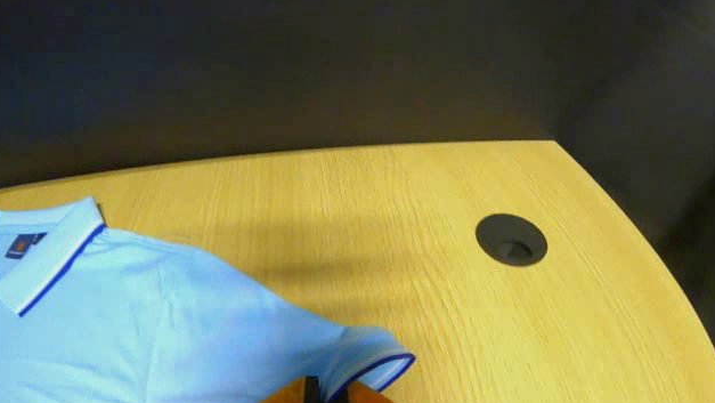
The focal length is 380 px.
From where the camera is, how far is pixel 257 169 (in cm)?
30.0

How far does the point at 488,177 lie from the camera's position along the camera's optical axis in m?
0.304

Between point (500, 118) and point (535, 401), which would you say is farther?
point (500, 118)

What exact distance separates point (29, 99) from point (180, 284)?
210 mm

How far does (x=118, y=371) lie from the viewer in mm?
154

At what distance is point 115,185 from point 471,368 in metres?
0.322

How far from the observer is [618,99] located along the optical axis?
298 millimetres

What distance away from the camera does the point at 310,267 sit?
0.228 m

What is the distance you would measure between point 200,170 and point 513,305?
10.64 inches

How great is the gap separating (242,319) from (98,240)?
14.6cm

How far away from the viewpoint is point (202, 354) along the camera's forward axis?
173 mm

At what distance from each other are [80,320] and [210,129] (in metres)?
0.192

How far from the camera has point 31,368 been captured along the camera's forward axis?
134 millimetres

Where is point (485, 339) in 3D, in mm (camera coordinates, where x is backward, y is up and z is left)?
(-188, -88, -75)

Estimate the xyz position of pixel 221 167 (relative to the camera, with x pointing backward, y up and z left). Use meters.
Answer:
(-0.302, 0.035, 0.117)

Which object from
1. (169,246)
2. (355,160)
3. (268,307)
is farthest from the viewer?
(355,160)

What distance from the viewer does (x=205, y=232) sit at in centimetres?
24.6

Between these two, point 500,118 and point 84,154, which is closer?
point 84,154

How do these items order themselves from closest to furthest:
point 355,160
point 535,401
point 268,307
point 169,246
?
point 535,401
point 268,307
point 169,246
point 355,160

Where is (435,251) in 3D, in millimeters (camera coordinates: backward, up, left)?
(-240, -38, -52)

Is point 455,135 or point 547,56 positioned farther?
point 455,135

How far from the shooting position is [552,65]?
26.6cm

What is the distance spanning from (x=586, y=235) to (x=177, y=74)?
334 millimetres
